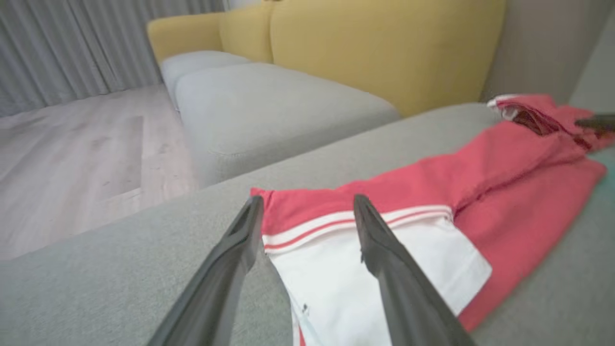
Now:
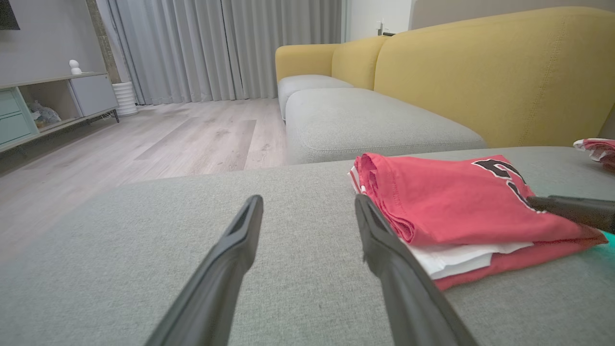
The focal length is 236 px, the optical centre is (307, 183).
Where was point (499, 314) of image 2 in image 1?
out of view
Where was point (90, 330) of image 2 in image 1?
out of view
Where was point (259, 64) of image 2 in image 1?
[130, 44]
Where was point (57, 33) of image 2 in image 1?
out of view
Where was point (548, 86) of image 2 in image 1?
[444, 46]
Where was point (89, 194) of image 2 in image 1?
out of view
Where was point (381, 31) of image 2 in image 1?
out of view
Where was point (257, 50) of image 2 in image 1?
[122, 27]
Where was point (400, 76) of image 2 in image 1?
[299, 45]
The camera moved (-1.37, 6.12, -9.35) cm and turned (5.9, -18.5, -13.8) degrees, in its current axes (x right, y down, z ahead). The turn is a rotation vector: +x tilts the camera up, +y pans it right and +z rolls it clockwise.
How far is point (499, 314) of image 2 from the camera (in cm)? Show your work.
In image 1: out of view, so can't triangulate
Depth by eye ≈ 16.6 cm
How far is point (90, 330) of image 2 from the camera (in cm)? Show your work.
In image 1: out of view, so can't triangulate
Depth by eye ≈ 16.2 cm
